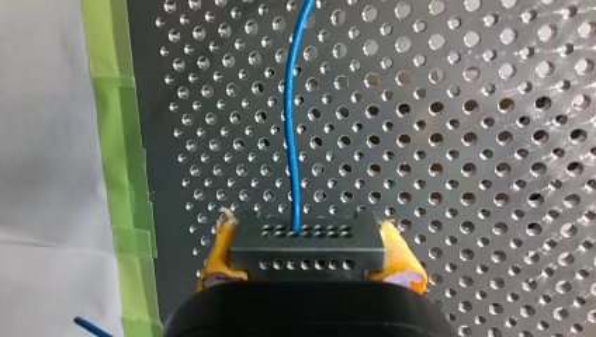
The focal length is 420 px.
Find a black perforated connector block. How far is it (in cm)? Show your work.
Pixel: (333, 250)
Edges: (232, 246), (383, 246)
Size in the image = 383 - 232 = 151 px
Real size ~ 3.8 cm
Depth = focal length * real size / size in the image = 420 * 3.8 / 151 = 10.6 cm
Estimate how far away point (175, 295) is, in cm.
37.4
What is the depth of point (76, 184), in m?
0.38
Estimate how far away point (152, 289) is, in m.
0.38
